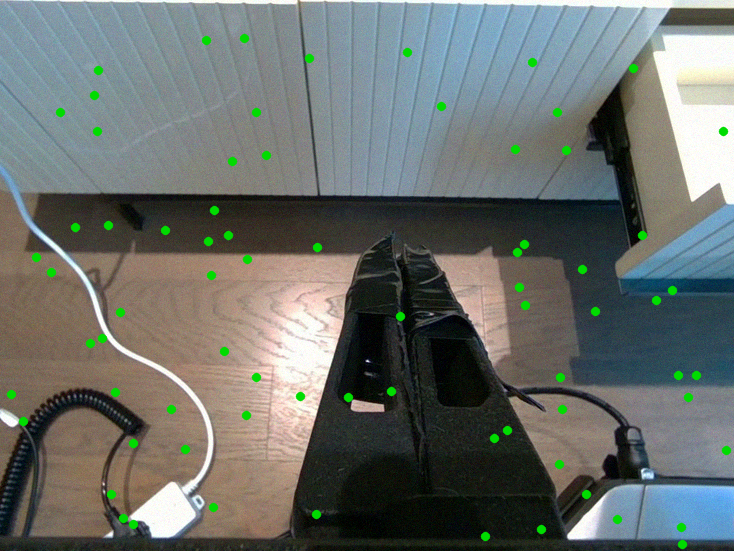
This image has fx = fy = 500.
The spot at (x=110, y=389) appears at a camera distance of 69.4 cm.
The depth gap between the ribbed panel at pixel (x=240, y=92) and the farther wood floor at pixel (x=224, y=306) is 25.8 cm.
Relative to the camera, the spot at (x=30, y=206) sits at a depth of 77.9 cm.
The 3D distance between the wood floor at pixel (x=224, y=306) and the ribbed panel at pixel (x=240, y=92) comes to 35.6 cm.
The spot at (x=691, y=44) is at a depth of 48.1 cm.
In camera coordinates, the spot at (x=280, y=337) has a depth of 73.9 cm.
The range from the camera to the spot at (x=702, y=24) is 46.7 cm.
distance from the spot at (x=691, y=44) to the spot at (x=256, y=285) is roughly 59.9 cm
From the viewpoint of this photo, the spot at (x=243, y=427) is 68.8 cm away.
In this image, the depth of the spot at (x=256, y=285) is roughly 76.5 cm.
